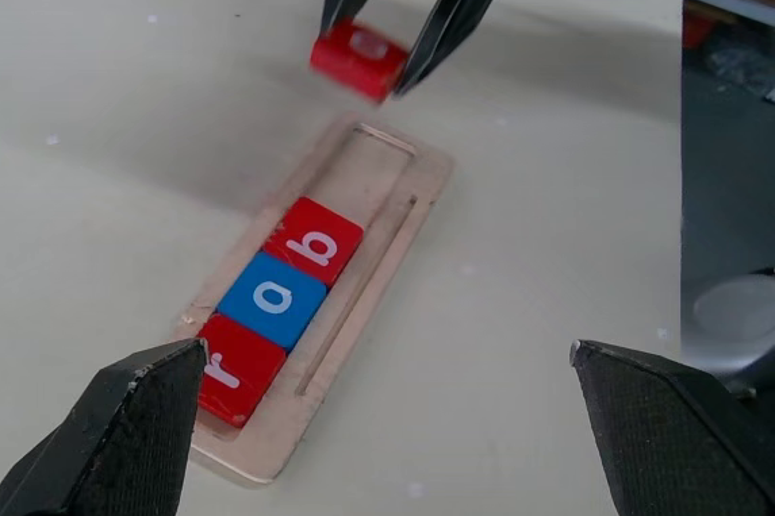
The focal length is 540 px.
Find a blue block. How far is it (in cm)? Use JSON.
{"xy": [275, 297], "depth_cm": 20.0}
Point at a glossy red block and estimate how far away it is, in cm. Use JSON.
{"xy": [244, 361], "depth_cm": 18.8}
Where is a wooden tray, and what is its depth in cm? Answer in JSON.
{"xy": [367, 172], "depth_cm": 23.9}
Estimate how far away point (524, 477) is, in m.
0.187
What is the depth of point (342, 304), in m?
0.207
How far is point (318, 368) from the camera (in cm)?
19.5
